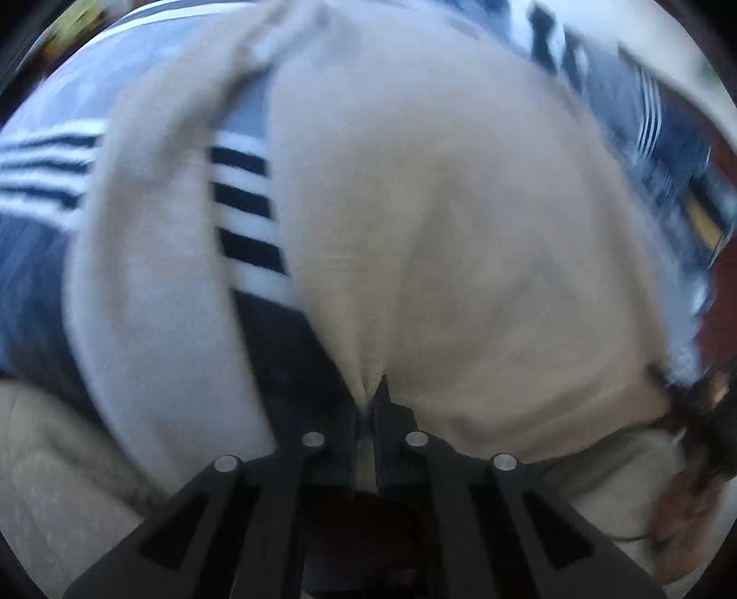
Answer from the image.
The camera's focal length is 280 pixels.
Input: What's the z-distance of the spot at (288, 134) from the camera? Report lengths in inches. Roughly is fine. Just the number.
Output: 6
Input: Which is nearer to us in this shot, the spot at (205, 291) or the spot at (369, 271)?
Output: spot at (205, 291)
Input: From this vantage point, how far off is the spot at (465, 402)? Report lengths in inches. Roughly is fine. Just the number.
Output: 6
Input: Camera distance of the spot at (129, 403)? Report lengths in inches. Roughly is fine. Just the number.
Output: 4
